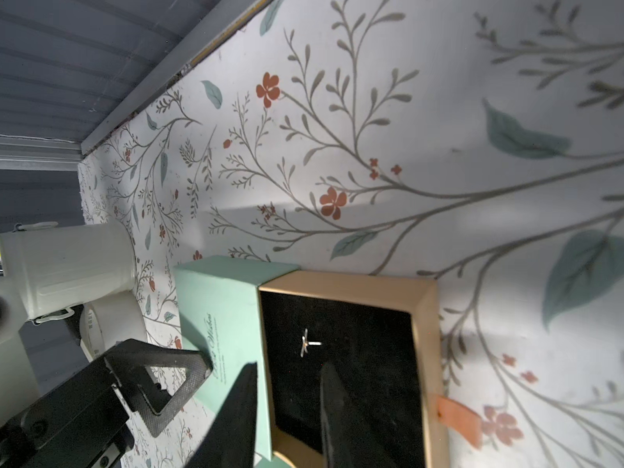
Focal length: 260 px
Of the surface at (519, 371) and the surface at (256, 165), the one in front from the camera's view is the surface at (519, 371).
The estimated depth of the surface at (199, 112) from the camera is 0.196 m.
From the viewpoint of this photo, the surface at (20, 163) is 0.425 m away.
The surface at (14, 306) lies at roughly 0.128 m from the camera.
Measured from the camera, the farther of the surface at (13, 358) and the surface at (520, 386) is the surface at (13, 358).
